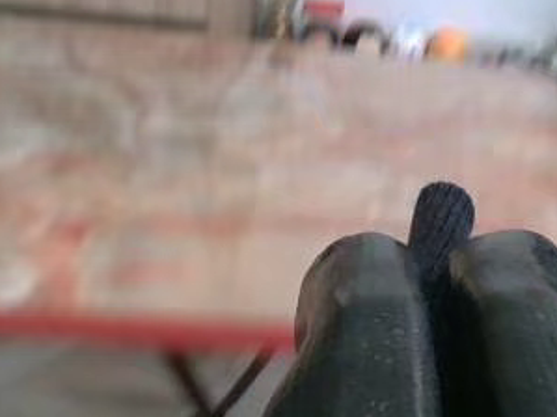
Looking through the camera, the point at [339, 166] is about 65 centimetres away.
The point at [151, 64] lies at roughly 102 centimetres from the camera.
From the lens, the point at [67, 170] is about 63 centimetres away.
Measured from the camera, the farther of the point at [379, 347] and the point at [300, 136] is the point at [300, 136].
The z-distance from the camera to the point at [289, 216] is 55 centimetres.
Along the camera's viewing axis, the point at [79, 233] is 52 centimetres out.
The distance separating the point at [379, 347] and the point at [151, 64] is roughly 98 centimetres.
